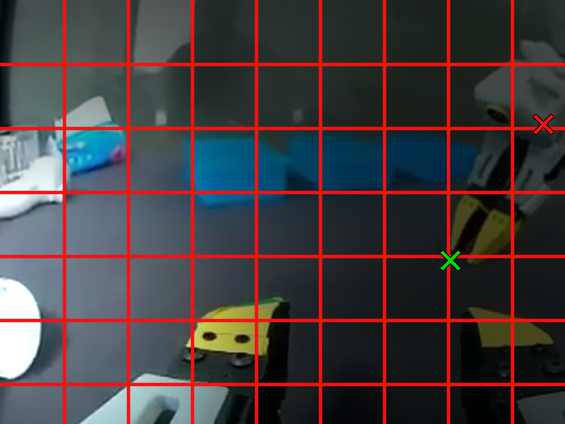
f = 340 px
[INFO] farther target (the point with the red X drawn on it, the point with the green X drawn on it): the point with the green X drawn on it
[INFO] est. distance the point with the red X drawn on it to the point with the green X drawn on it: 5.8 in
